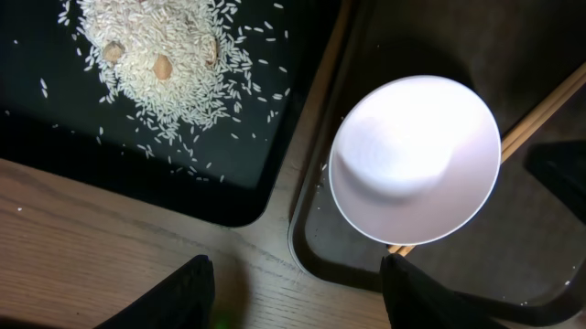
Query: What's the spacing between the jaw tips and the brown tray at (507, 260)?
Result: Roughly 0.282 m.
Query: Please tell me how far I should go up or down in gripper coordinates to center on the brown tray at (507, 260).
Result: Down by 0.134 m.
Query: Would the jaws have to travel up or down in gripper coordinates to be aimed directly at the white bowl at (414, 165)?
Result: Down.
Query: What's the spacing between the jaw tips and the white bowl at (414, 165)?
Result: Roughly 0.181 m.
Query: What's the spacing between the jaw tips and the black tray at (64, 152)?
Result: Roughly 0.232 m.
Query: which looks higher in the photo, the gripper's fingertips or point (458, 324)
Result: The gripper's fingertips.
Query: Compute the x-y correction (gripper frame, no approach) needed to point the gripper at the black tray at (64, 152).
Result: Left by 0.182 m and down by 0.021 m.
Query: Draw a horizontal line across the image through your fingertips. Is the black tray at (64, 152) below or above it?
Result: Above.
